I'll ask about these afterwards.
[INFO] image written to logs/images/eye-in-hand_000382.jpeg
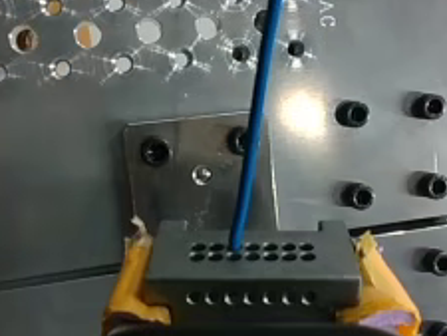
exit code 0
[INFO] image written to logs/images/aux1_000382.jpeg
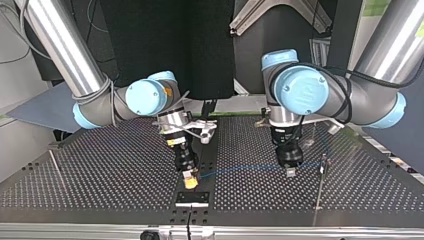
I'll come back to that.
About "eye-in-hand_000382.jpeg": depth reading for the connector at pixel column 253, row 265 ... 11.6 cm
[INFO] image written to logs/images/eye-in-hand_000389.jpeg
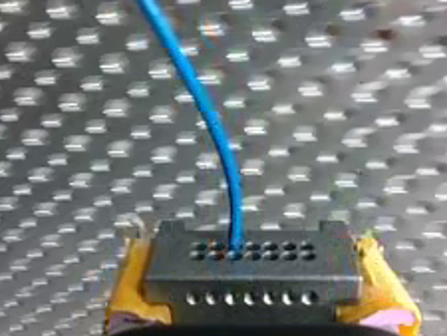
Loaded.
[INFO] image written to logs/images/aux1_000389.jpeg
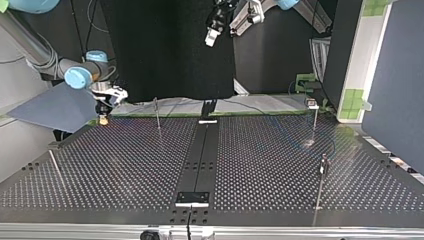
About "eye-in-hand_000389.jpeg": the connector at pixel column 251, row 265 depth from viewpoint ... 11.5 cm
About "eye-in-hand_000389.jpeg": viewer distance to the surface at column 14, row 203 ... 29.8 cm
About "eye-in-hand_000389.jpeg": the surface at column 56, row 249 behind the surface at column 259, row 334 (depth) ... 22.5 cm
